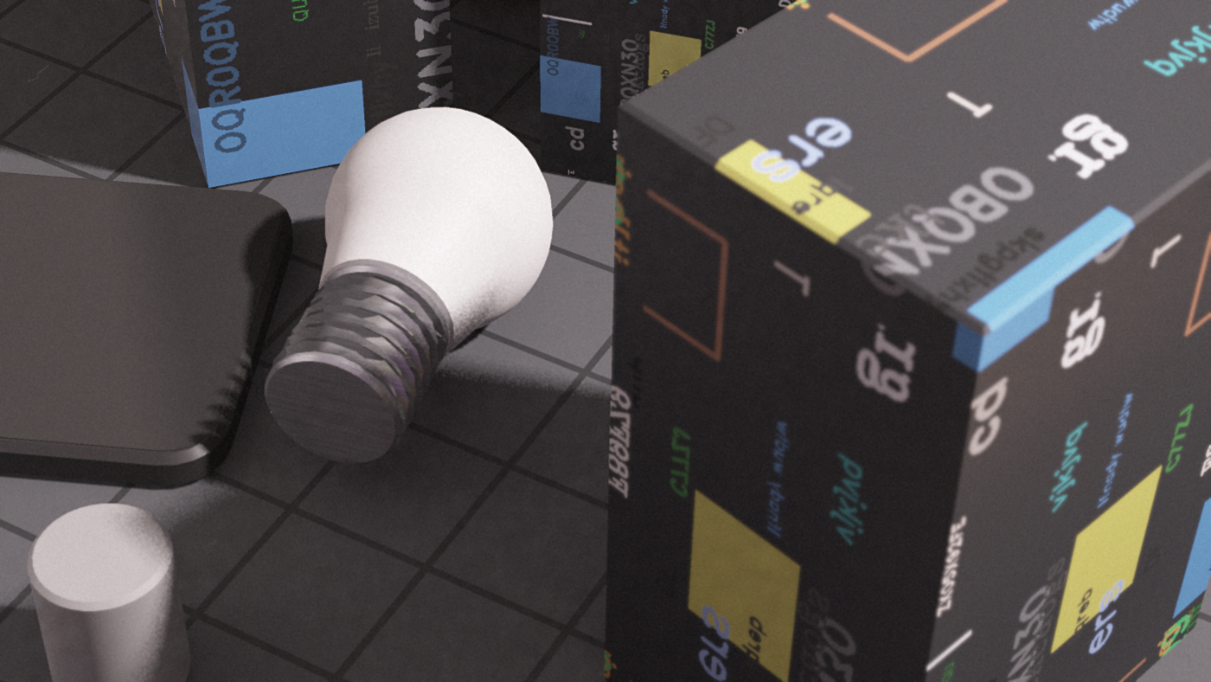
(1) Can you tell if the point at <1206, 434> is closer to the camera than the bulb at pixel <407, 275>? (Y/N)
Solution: Y
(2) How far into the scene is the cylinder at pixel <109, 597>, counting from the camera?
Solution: roughly 0.36 m
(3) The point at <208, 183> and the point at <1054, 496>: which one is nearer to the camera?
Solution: the point at <1054, 496>
